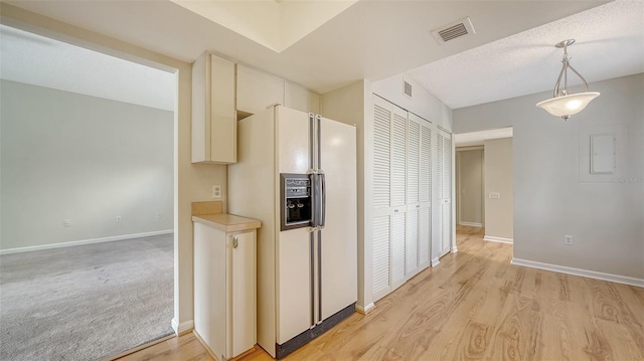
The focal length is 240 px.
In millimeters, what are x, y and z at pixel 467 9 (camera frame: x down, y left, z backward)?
(-1041, -885, -1469)

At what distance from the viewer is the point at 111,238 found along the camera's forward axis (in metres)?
5.19

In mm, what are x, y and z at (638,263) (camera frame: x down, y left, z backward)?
(1066, -4038, -3078)

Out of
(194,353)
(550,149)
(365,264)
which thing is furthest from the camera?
(550,149)

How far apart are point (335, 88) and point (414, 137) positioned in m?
1.39

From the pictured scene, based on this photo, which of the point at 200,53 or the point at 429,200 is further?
the point at 429,200

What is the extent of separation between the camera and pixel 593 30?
7.25 ft

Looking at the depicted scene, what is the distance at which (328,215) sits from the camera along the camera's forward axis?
2133 mm

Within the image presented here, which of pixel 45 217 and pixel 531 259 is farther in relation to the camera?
pixel 45 217

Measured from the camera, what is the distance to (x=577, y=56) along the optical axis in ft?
8.88

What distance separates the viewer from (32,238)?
172 inches

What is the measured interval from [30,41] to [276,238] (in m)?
3.98

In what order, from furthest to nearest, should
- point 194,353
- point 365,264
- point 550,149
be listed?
point 550,149 > point 365,264 > point 194,353

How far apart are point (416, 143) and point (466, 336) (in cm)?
232

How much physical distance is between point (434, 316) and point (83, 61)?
219 inches

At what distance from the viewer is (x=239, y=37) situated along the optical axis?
5.96 feet

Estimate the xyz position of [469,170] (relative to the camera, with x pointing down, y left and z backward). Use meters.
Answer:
(-0.30, -4.43, -7.24)

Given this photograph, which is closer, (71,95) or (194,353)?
(194,353)

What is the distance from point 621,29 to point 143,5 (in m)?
3.88

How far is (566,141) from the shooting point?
3541mm

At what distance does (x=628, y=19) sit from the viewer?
6.73 feet

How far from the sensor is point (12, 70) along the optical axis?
376 centimetres

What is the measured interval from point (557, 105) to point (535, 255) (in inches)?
100
